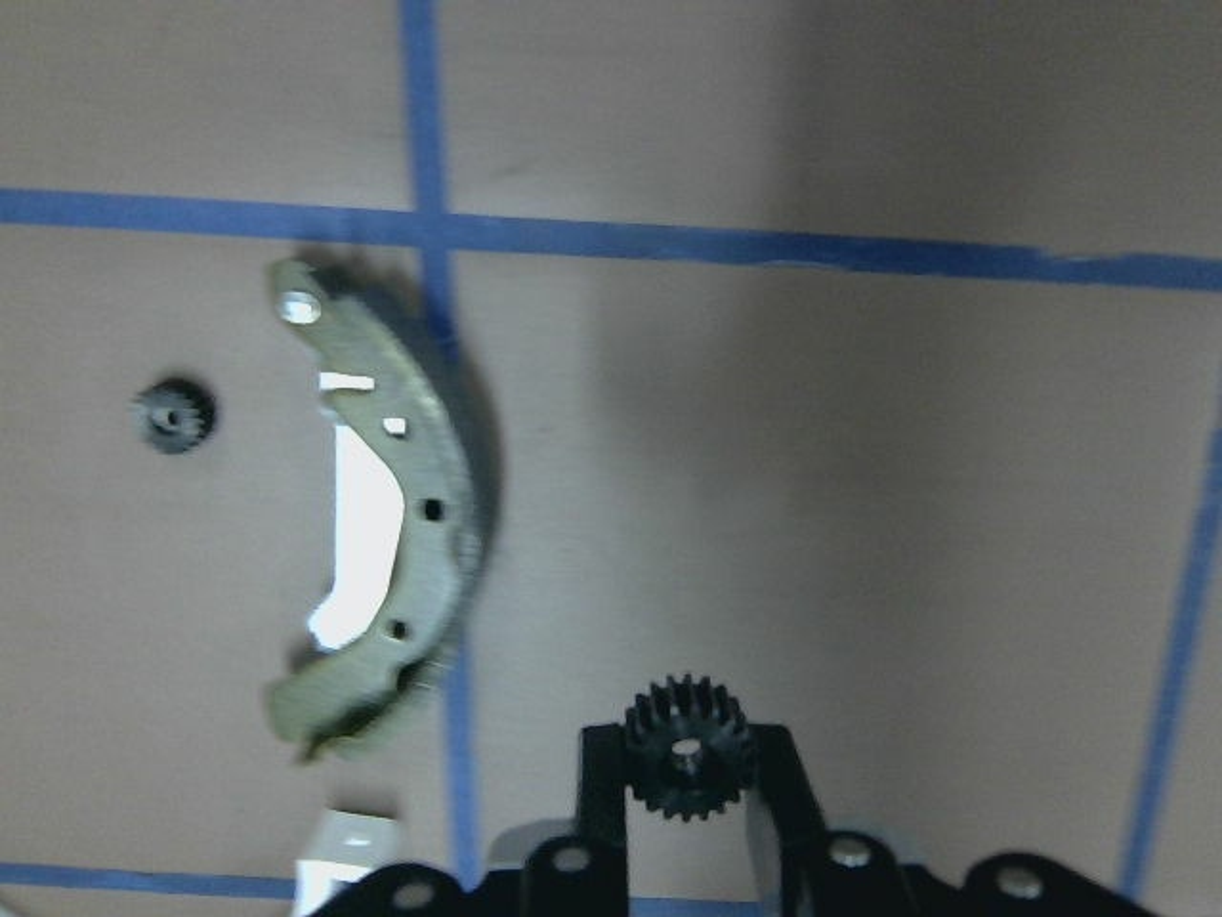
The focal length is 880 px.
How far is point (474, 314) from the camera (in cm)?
23.7
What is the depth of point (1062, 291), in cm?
23.3
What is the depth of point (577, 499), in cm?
24.9
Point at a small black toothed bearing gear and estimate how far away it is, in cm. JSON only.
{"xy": [690, 746], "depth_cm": 15.9}
